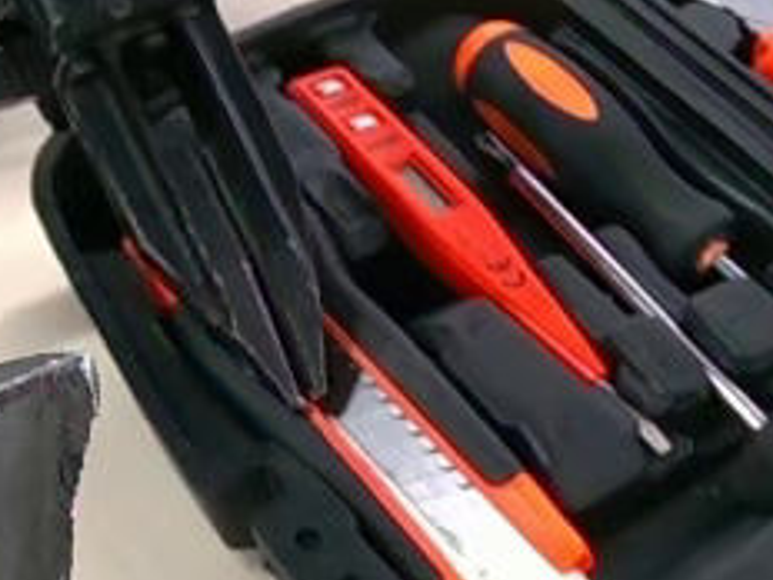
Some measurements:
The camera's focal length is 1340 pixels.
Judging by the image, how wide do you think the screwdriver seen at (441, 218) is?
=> about 0.7 inches
